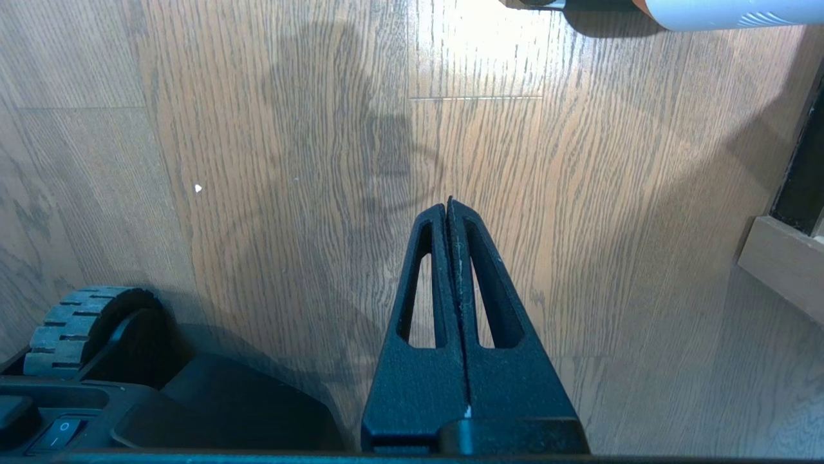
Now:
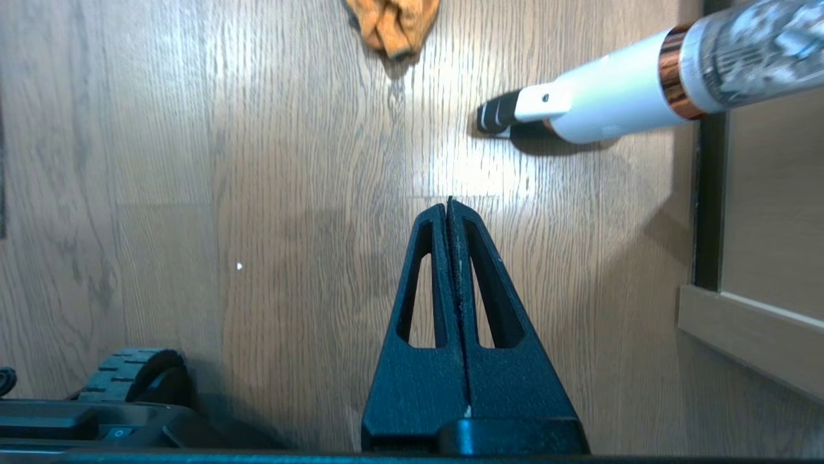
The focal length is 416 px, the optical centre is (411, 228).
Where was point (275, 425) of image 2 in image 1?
[268, 354]
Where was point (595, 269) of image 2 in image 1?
[651, 194]
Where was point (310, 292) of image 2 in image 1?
[290, 218]
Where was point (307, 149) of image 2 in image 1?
[265, 25]
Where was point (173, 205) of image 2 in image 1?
[94, 109]
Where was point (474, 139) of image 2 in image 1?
[509, 10]
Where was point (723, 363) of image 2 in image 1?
[777, 300]
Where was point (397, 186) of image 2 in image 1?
[396, 82]
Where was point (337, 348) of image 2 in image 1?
[328, 281]
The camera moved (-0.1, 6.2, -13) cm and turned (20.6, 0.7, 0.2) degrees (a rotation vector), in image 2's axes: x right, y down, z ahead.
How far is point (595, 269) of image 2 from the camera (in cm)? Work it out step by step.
In image 1: (651, 194)
Lens distortion: small
With the camera's turn undone = (651, 194) rotated by (-20.6, -0.7, -0.2) degrees = (653, 346)
Shift in y = 346 − 269 = 77 px
Pixels from centre = 346 − 228 = 118 px
Depth = (focal length × move down − pixels from centre × move ahead) / shift = (416 × 6.2 − 118 × (-13)) / 77 = (2579.2 − (-1534)) / 77 = 4113.2 / 77 = 53.4 cm
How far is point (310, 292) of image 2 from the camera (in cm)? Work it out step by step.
In image 1: (290, 218)
Lens distortion: small
With the camera's turn undone = (290, 218) rotated by (-20.6, -0.7, -0.2) degrees = (277, 374)
Shift in y = 374 − 292 = 82 px
Pixels from centre = 374 − 228 = 146 px
Depth = (focal length × move down − pixels from centre × move ahead) / shift = (416 × 6.2 − 146 × (-13)) / 82 = (2579.2 − (-1898)) / 82 = 4477.2 / 82 = 54.6 cm
